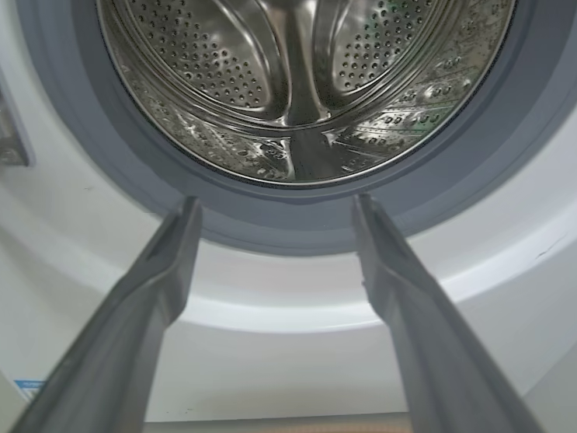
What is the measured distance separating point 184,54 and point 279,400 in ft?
1.676

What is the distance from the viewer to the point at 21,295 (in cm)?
31.2

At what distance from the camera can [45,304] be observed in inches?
12.70

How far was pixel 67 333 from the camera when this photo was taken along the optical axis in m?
0.352

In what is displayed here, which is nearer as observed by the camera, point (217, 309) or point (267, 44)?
point (217, 309)

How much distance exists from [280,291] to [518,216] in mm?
212

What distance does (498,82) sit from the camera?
285 mm

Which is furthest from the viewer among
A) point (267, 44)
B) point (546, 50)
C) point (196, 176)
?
point (267, 44)

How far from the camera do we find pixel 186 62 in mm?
596

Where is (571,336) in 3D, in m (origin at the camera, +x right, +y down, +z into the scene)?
(0.302, 0.129, 0.414)

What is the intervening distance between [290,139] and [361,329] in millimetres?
373

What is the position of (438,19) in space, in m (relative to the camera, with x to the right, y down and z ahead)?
(0.234, -0.307, 0.572)

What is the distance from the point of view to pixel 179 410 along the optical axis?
47.2cm

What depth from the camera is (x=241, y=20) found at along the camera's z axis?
547mm

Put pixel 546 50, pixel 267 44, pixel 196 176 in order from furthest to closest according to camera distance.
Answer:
pixel 267 44, pixel 196 176, pixel 546 50

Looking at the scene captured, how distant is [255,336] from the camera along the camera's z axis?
1.215ft

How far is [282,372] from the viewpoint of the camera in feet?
1.379

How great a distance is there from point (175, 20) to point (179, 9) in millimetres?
20

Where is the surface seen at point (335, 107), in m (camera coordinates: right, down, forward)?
(0.082, -0.190, 0.658)

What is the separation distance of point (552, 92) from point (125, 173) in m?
0.290

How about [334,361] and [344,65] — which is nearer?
[334,361]

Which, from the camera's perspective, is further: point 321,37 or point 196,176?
point 321,37

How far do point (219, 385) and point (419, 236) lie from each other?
0.898 ft
